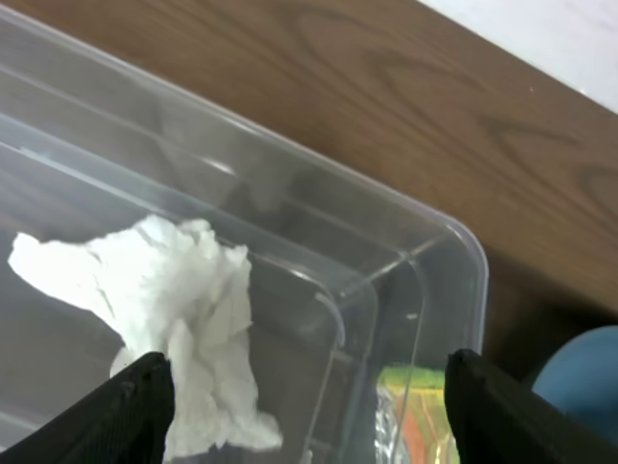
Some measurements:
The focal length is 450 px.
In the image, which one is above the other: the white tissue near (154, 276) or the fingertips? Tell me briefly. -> The white tissue near (154, 276) appears above the fingertips in the image.
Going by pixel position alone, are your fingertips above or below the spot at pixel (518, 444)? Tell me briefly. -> In the 2D image, the fingertips are above the spot at pixel (518, 444).
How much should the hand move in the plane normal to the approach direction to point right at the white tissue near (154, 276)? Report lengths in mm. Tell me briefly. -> The gripper should go 68 mm left and 40 mm down.
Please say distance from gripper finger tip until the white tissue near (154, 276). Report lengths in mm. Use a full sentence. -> From the fingertips, the distance to the white tissue near (154, 276) comes to 125 mm.
